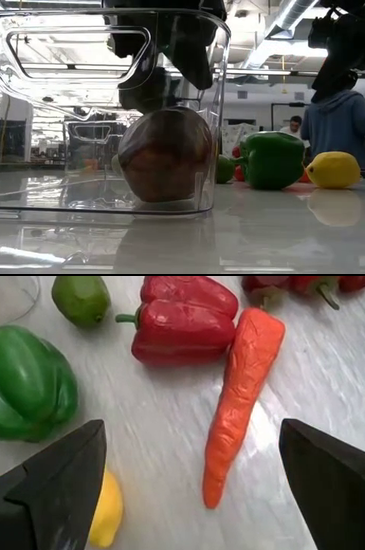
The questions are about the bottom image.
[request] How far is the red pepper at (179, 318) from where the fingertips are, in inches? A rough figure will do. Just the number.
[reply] 5
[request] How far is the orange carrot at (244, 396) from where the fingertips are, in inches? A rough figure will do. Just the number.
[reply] 5
